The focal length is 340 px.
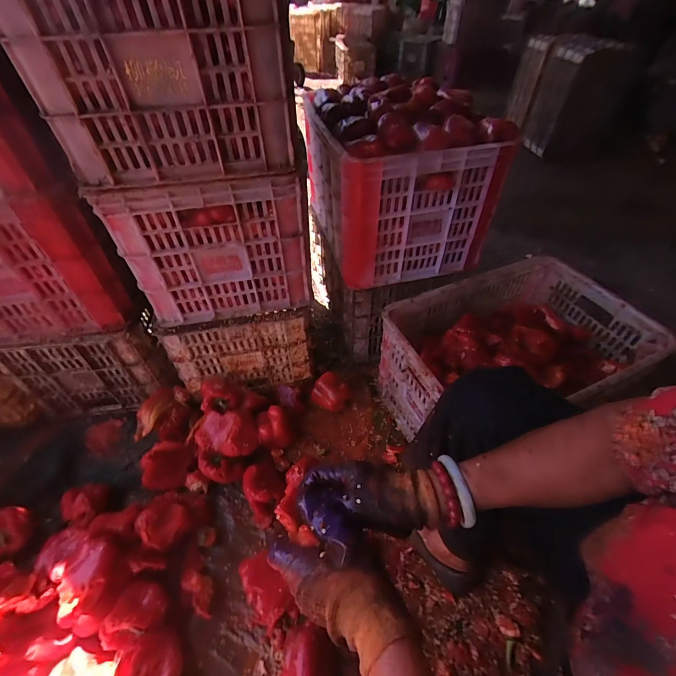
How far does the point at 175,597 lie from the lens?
63.2cm

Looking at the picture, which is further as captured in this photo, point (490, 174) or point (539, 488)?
point (490, 174)

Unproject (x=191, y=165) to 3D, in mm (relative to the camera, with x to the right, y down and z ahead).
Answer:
(-223, -262, 517)

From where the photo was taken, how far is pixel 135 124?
1.520 feet

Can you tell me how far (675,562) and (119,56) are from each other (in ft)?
2.357

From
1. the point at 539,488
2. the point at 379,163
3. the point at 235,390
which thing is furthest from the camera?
the point at 235,390

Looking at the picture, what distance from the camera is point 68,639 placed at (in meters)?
0.581

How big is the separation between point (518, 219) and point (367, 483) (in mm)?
1653

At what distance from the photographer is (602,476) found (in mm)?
323

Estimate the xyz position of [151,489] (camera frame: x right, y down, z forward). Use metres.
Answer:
(-0.419, 0.340, 0.765)

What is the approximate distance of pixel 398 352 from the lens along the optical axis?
74.4 cm

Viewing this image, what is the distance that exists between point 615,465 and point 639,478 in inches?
0.74

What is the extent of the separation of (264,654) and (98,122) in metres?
0.872

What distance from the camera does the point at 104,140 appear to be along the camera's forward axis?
0.475 metres

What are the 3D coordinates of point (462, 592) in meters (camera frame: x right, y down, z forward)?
(0.236, 0.480, 0.642)

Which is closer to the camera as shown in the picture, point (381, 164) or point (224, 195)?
point (224, 195)

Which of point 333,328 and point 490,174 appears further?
point 333,328

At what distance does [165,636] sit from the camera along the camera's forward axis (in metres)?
0.570

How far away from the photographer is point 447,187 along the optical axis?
68.7 cm

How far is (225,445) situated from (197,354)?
0.217 meters

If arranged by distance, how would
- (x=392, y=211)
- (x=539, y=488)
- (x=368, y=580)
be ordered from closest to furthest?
(x=368, y=580) < (x=539, y=488) < (x=392, y=211)

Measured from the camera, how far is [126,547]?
2.067 ft

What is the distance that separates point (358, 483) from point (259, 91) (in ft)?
1.689
